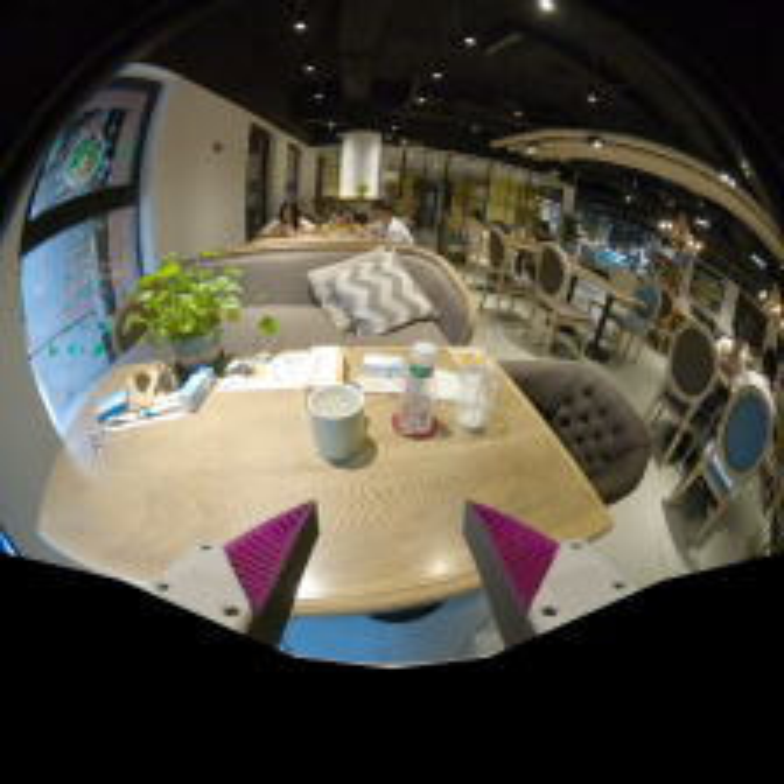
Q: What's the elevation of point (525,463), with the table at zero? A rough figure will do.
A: 0 millimetres
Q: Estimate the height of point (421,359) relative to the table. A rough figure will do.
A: 149 millimetres
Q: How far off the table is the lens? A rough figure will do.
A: 386 millimetres
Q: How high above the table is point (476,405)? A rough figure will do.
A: 61 millimetres
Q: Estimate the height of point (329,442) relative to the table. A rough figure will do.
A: 43 millimetres
